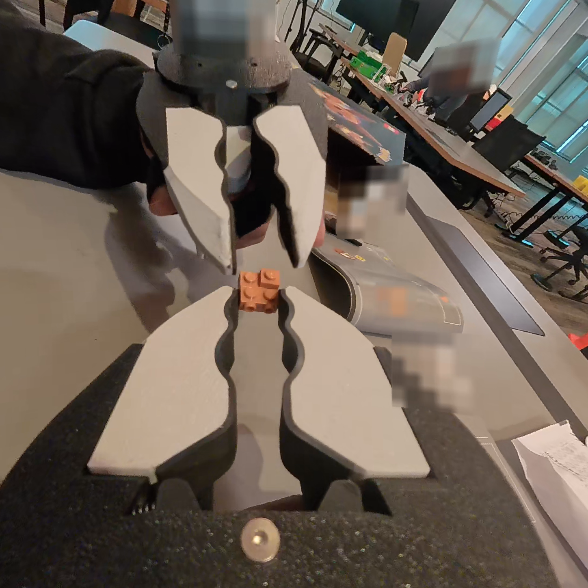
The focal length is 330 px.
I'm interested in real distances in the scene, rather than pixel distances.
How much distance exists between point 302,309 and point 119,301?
150mm

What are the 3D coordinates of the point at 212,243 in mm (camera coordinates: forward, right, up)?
(132, -34, 20)

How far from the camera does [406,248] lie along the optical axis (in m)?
0.486

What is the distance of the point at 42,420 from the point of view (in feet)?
0.455

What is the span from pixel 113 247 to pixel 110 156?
0.254ft

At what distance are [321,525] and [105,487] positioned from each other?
3.9 centimetres

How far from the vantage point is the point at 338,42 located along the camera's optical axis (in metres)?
4.065

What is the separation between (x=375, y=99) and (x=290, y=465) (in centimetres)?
375.3

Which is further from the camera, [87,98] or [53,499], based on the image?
[87,98]

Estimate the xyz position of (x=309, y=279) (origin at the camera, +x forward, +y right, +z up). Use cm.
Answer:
(32.2, 1.1, 1.2)

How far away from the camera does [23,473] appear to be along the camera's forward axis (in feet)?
0.177

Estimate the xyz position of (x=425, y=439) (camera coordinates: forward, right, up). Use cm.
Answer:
(7.1, 2.7, -3.1)

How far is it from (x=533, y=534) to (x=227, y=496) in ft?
0.458

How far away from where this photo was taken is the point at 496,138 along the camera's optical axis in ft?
9.642

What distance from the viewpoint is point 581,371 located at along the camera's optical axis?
47.1 centimetres

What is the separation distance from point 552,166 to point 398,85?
2359 mm

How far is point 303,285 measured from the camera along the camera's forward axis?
0.311 m

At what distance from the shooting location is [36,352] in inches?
6.21

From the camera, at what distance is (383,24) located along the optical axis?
496.3 centimetres
